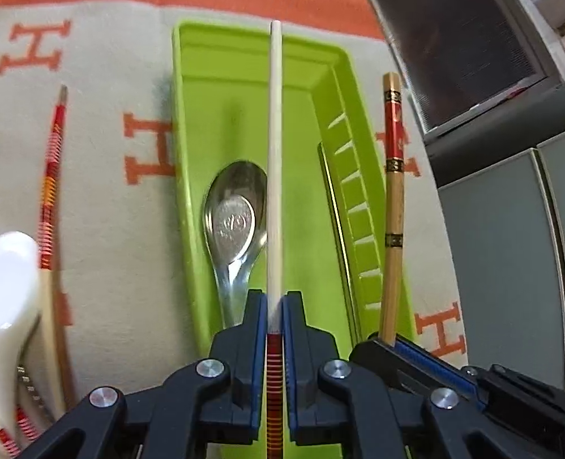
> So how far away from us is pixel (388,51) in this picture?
28.0 centimeters
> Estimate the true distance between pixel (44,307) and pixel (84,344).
2.7 centimeters
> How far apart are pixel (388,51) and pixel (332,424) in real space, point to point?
30.8 centimeters
